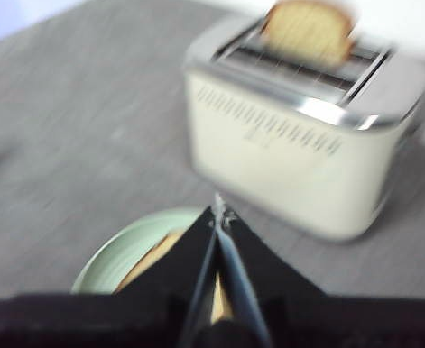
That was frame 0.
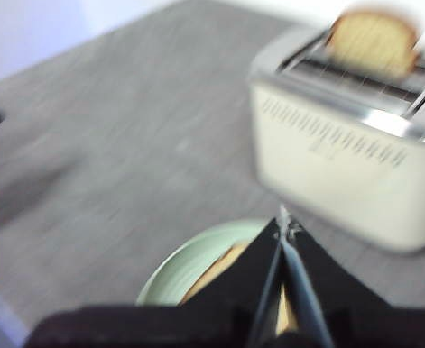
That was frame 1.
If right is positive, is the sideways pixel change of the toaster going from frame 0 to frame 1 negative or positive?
positive

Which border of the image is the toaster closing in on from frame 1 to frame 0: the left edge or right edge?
left edge

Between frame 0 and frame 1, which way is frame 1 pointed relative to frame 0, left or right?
left

